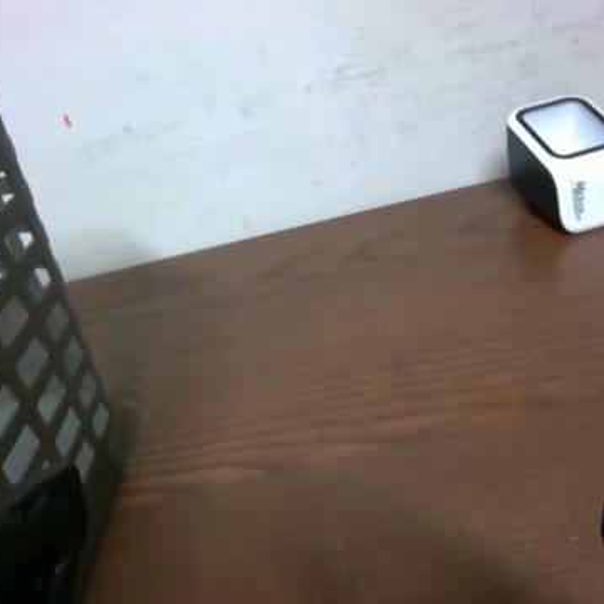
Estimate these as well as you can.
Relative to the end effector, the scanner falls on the right.
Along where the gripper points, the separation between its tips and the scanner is 38 centimetres.
